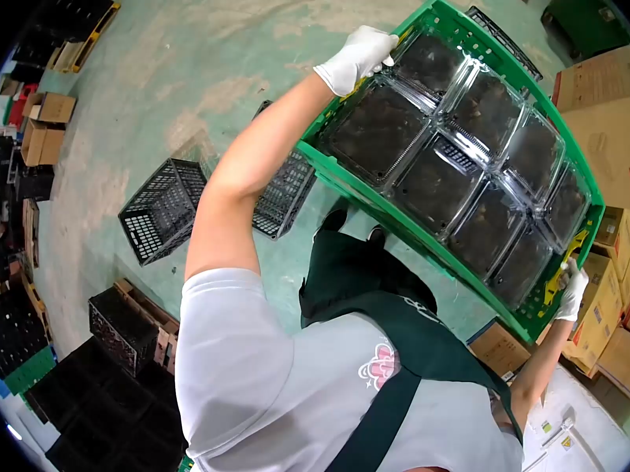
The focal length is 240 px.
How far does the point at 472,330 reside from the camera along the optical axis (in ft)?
4.100

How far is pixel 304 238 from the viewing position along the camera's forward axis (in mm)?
1317

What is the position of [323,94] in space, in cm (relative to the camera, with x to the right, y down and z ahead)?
(0.8, -15.8, 23.8)

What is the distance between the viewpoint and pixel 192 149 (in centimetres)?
125.5

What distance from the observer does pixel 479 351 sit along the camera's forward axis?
3.782ft

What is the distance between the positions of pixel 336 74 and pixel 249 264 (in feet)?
0.737

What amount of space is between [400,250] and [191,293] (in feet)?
4.034

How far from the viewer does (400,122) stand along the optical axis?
0.346 metres

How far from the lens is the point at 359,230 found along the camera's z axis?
1303mm

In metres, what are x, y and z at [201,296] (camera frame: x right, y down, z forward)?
(-0.093, 0.049, 0.178)

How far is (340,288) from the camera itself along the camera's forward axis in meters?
0.422

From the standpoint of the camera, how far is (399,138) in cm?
34.9

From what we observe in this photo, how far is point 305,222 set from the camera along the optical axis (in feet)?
4.276

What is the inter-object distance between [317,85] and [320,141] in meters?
0.126

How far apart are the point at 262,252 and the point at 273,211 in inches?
9.01

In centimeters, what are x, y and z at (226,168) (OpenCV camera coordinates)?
(-9.1, -6.9, 23.0)
